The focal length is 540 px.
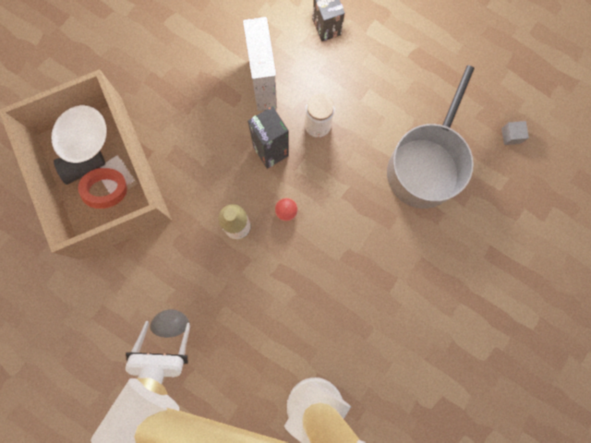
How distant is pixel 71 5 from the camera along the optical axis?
153.3cm

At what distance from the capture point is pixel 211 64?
150.9cm

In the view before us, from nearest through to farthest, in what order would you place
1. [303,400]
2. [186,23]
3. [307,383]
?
[303,400] < [307,383] < [186,23]

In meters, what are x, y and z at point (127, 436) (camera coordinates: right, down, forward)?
(-0.285, 0.365, 0.915)

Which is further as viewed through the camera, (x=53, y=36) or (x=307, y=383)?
(x=53, y=36)

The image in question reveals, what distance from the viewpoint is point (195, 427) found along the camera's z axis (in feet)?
2.906

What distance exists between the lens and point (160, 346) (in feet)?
4.518

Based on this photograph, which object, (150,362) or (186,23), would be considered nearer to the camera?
(150,362)

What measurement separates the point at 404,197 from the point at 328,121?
282mm

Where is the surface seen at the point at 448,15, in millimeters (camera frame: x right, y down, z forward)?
(439, -592, 1542)

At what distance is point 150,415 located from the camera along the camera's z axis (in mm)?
924

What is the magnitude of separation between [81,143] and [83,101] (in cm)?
11.6

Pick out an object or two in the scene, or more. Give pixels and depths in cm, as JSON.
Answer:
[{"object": "bowl", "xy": [78, 134], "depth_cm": 138.8}, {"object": "bottle", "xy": [235, 221], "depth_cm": 126.9}, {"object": "pot", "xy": [432, 160], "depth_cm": 146.5}, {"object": "box", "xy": [261, 63], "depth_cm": 128.6}]

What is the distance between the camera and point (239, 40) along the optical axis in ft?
4.992

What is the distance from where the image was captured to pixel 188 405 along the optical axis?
1.354 m

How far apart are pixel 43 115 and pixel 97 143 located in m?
0.162

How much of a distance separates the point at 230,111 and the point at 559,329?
1048mm

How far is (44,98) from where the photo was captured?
1315 mm
